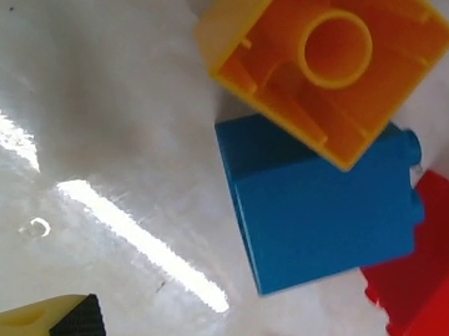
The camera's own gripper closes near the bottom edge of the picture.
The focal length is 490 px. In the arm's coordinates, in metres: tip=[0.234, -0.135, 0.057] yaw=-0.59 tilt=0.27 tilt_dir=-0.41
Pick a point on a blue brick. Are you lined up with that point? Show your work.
Blue brick: pixel (319, 203)
Spot straight below the gripper: (264, 271)
Gap right in the image ≈ 0.012 m
Gap up in the image ≈ 0.016 m
Image right, in the arm's axes = (cos(yaw), sin(yaw)) = (cos(-0.59), sin(-0.59)) = (0.831, -0.556)
Image up, in the arm's axes = (-sin(yaw), cos(yaw)) = (0.556, 0.831)
Move = gap right · image right + gap up · image up = 0.012 · (0.831, -0.556) + 0.016 · (0.556, 0.831) = (0.019, 0.007) m
Target = tip + move = (0.234, -0.135) + (0.019, 0.007) = (0.253, -0.128) m
Length of the move = √(0.019² + 0.007²) = 0.02025 m
Lined up (within 0.02 m)? 0.02025 ≥ 0.02, so no
